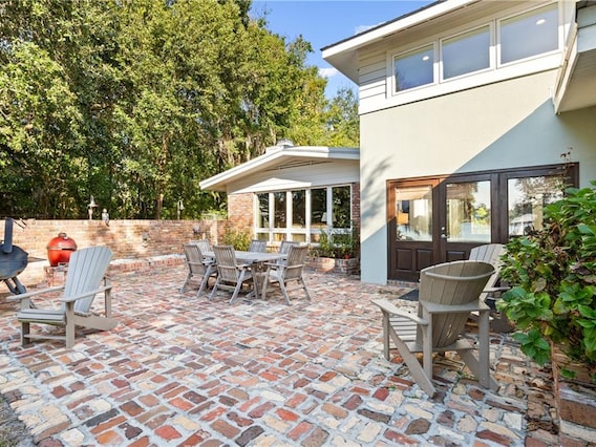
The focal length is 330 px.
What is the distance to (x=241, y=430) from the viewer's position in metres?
2.19

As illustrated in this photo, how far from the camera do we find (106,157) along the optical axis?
1177 cm

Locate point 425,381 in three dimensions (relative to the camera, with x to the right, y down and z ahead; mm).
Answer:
(1025, 1275, 2678)

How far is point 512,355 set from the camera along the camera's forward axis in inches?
138

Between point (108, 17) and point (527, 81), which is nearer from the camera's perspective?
point (527, 81)

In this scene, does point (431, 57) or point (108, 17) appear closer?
point (431, 57)

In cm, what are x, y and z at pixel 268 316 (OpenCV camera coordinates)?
(-45, 138, 483)

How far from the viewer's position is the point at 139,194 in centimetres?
1551

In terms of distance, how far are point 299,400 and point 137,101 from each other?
12.3 meters

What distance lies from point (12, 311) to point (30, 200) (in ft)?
32.3

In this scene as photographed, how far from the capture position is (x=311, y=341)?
3.83 metres

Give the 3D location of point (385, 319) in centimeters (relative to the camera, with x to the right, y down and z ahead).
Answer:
(86, 95, 326)

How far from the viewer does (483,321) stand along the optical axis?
9.25 feet

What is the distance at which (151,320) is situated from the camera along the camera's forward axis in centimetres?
460

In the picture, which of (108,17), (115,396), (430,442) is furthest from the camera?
(108,17)

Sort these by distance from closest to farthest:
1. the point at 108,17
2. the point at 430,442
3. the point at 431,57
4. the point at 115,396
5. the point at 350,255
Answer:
the point at 430,442 < the point at 115,396 < the point at 431,57 < the point at 350,255 < the point at 108,17

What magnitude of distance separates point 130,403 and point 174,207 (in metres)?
15.9

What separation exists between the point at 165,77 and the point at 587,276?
13782mm

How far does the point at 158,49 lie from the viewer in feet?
42.1

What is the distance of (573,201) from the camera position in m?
2.21

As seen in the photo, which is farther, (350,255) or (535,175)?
(350,255)

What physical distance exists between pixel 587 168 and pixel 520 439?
15.8 ft

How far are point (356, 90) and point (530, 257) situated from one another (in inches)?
1044
